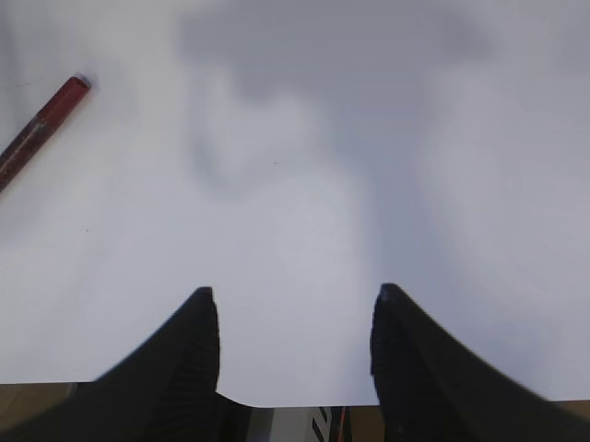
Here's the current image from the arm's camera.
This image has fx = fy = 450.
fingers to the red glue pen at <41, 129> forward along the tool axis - 7 inches
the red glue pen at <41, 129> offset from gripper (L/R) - 6 inches to the left
